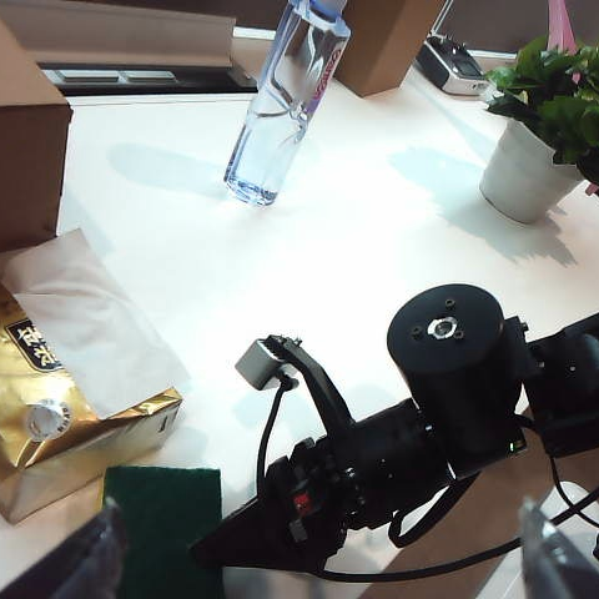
If someone said the sponge is to the right of the tissue pack in this photo, would they be right? yes
Panning which way, right or left, would be sensible if you want the tissue pack centred in the shot? left
Moving the sponge away from the photo's centre by pulling: which side is the puller on, right or left? left
